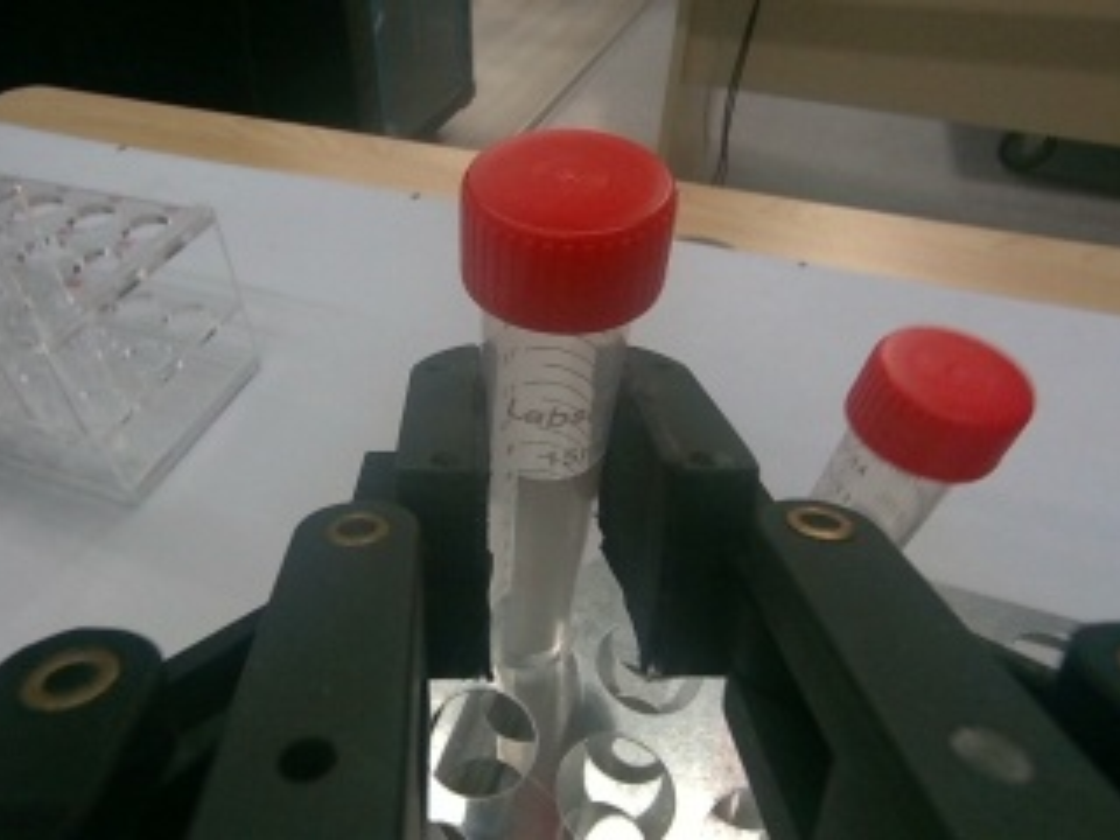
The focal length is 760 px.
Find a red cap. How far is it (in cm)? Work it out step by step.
Position in the image: (568, 190)
Edges: (463, 232), (670, 232)
Size in pixels = 670 - 463 = 207 px
Physical size: about 1.9 cm
Depth = focal length * physical size / size in pixels = 760 * 1.9 / 207 = 7.0 cm
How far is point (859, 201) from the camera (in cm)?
179.8
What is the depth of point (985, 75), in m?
1.250
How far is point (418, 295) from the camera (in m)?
0.348
